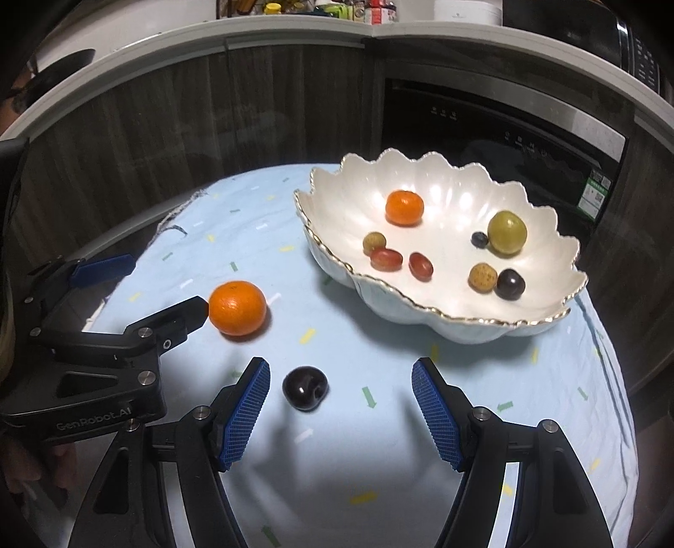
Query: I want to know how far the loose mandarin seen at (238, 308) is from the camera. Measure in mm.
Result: 174 millimeters.
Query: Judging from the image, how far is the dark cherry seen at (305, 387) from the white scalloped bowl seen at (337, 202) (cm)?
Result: 20.1 centimeters.
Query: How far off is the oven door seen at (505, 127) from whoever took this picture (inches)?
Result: 13.7 inches.
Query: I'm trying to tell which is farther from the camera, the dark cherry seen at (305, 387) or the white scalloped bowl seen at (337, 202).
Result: The white scalloped bowl.
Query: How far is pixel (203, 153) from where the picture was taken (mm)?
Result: 455 millimeters.
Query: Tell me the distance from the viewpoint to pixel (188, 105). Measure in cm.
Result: 36.0 centimeters.
